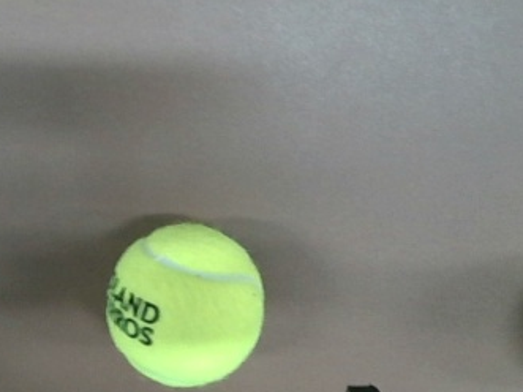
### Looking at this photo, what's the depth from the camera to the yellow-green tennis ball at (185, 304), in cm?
23.4 cm

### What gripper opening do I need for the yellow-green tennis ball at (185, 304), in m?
0.064 m

